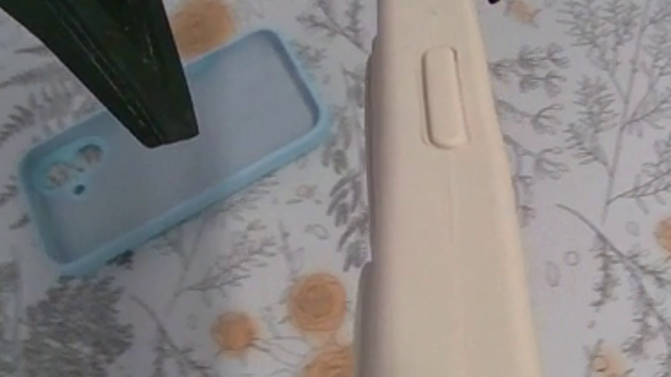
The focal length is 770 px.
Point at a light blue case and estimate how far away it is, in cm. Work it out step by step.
Position in the image: (110, 190)
Endpoints: (36, 224), (305, 76)
Span in pixels = sqrt((305 - 36)^2 + (224 - 76)^2) = 307 px
Real span ≈ 15.1 cm
Depth = focal length * real span / span in pixels = 770 * 15.1 / 307 = 37.9 cm
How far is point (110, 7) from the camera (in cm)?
18.1
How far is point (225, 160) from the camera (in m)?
0.382
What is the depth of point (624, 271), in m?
0.335
